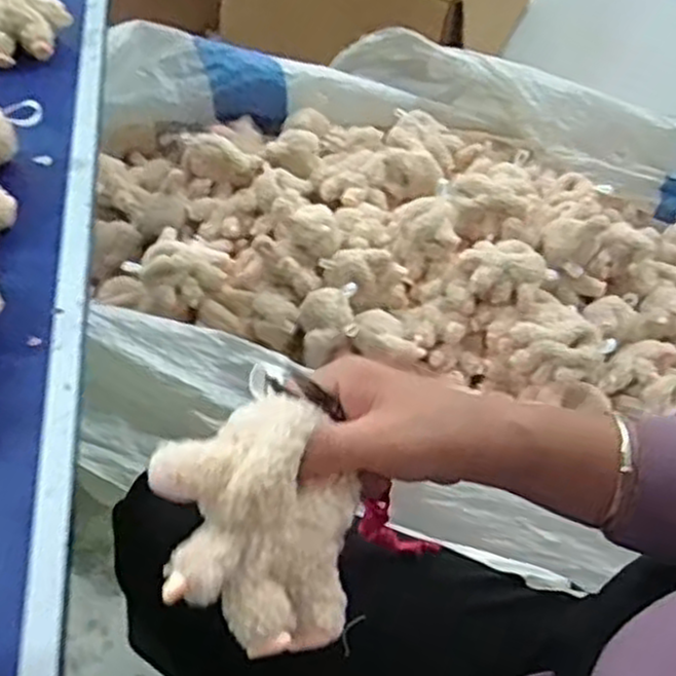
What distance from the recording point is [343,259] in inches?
43.80

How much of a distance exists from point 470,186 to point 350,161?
0.187m

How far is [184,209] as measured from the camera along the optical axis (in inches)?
48.00

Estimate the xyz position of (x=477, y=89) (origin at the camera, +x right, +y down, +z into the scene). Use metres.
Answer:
(0.244, -0.434, 1.444)

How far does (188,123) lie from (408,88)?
40.2cm

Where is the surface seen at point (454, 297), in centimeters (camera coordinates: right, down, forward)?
(16.1, -5.6, 113.2)

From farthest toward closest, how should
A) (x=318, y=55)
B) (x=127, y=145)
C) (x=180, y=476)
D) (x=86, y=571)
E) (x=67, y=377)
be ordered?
(x=318, y=55) > (x=127, y=145) > (x=86, y=571) > (x=67, y=377) > (x=180, y=476)

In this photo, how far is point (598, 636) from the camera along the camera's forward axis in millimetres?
530

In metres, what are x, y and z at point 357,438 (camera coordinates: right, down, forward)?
(0.009, 0.049, 0.401)

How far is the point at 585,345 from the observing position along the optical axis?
1.054 m

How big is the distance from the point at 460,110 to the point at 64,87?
0.887 meters

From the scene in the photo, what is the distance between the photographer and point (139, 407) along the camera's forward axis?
102.6 centimetres

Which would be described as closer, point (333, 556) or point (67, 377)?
point (333, 556)

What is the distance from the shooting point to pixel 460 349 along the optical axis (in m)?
1.126

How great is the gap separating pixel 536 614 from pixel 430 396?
0.218 meters

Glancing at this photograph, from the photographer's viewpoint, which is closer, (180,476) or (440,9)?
(180,476)

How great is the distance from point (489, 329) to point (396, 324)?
0.132 meters

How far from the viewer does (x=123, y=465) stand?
3.232 ft

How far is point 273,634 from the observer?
373 millimetres

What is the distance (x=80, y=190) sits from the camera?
65.6cm

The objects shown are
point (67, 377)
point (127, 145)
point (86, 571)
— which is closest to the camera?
point (67, 377)

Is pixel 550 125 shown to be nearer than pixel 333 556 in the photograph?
No

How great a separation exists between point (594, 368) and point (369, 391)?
759 mm
